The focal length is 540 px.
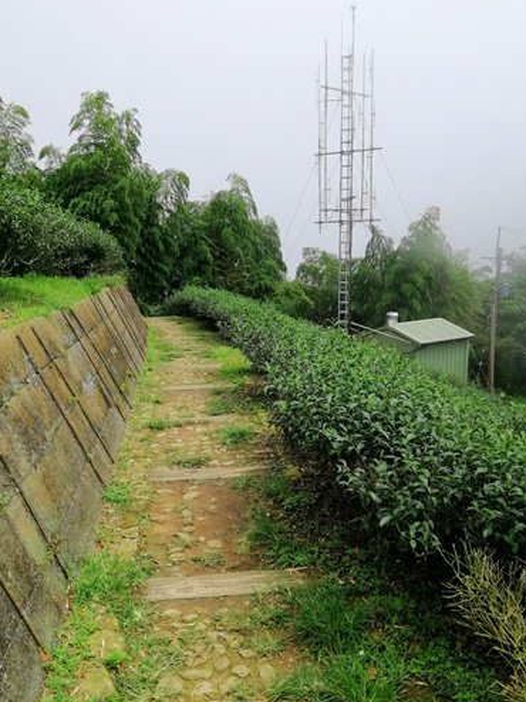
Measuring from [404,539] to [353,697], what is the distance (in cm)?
76

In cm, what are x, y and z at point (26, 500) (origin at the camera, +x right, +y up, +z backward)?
(-128, -81, -288)

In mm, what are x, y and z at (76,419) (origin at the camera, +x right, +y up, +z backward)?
(-1529, -564, -4403)

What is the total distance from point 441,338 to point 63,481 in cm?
1563

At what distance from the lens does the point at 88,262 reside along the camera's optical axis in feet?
44.8

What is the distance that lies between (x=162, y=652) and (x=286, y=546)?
3.93ft

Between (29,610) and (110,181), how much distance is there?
17828 mm

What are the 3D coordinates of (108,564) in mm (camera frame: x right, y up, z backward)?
(-982, -1361, -3405)

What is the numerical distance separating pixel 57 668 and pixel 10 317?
306 centimetres

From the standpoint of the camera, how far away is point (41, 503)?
3073 millimetres

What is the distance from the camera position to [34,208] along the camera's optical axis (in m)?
6.26

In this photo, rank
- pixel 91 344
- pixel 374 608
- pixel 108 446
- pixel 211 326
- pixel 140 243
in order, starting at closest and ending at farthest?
pixel 374 608 < pixel 108 446 < pixel 91 344 < pixel 211 326 < pixel 140 243

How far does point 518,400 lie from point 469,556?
2333cm

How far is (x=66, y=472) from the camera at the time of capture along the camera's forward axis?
12.0 feet

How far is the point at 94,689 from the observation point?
2.42 metres

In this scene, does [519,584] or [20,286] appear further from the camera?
[20,286]

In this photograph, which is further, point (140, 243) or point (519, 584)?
point (140, 243)

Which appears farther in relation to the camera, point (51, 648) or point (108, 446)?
point (108, 446)

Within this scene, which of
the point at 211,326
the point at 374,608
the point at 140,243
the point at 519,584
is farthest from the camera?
the point at 140,243

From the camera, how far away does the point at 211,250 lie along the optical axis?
22.7 m

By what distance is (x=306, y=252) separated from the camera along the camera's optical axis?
28590 millimetres

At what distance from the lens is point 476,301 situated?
967 inches

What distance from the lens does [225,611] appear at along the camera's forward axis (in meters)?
3.11
